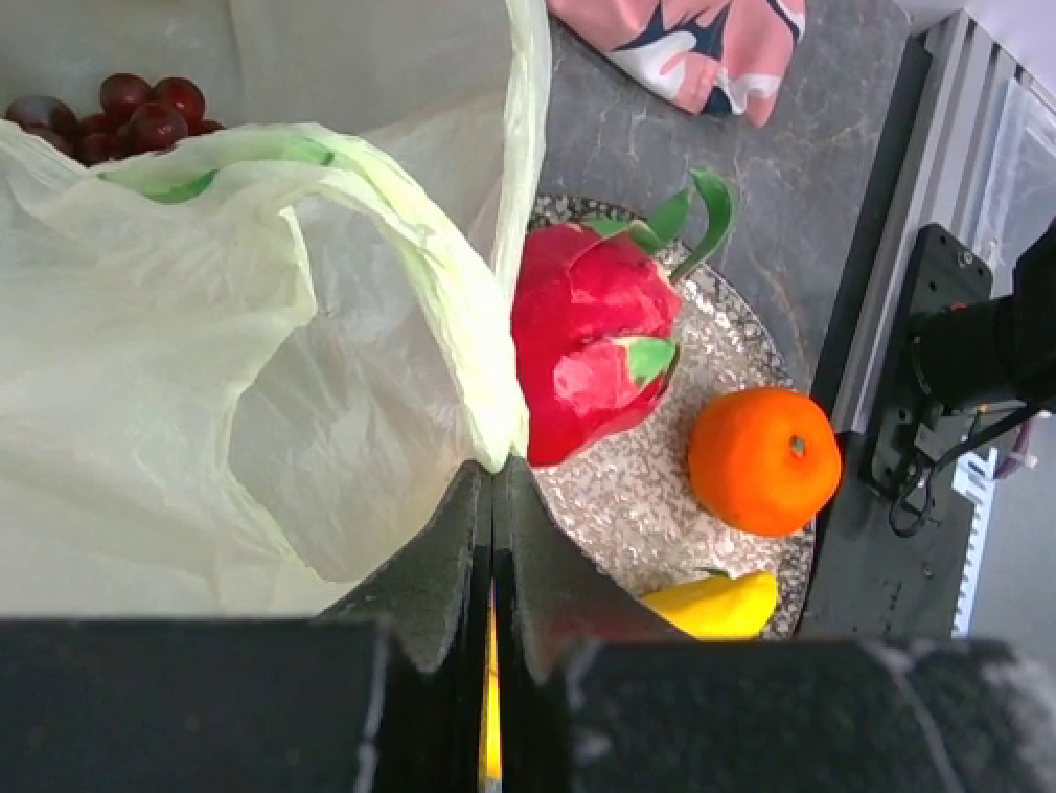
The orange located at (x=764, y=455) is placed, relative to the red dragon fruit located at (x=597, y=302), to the right in this shot.
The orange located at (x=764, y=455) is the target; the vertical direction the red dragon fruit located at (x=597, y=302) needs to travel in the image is down.
